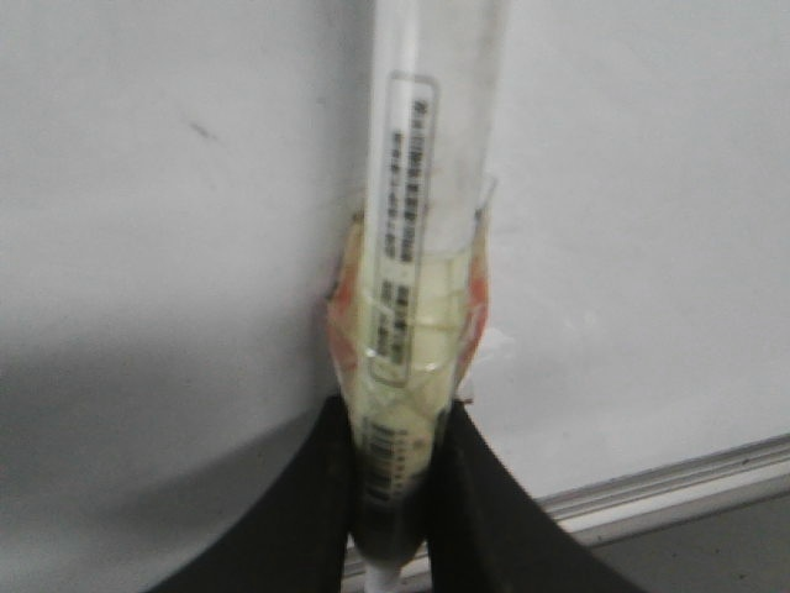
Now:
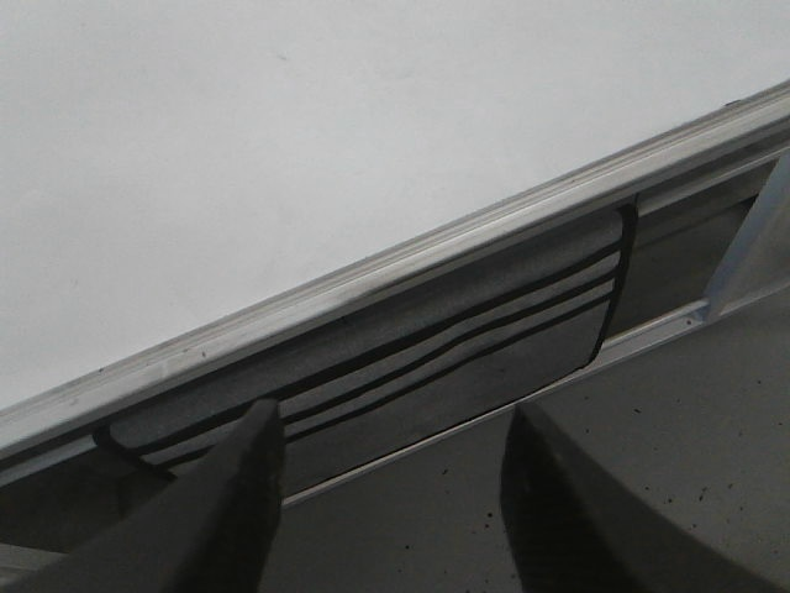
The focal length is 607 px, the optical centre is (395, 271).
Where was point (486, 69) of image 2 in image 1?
[674, 250]
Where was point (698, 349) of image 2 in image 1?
hidden
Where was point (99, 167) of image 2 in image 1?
out of view
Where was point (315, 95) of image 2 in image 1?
[265, 245]
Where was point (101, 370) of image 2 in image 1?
out of view
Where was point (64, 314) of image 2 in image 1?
out of view
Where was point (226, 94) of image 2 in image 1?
[3, 199]
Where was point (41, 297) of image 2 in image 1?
out of view
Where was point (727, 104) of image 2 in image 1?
out of view
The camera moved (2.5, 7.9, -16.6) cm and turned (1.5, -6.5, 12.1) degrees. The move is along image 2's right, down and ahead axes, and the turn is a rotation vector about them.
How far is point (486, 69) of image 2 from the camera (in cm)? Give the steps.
Match in image 1: (674, 250)
Lens distortion: small
With the camera's turn undone = (674, 250) rotated by (-1.5, 6.5, -12.1) degrees = (751, 196)
Parallax in x = 751 - 486 = 265 px
Pixels from centre = 751 - 395 = 356 px
Depth = (focal length * move right - pixels from centre * move ahead) / parallax = (607 * 2.5 - 356 * (-16.6)) / 265 = (1517.5 - (-5909.6)) / 265 = 7427.1 / 265 = 28.0 cm
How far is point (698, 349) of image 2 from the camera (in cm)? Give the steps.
Match in image 1: hidden, so can't triangulate
Estimated depth ≈ 108.9 cm
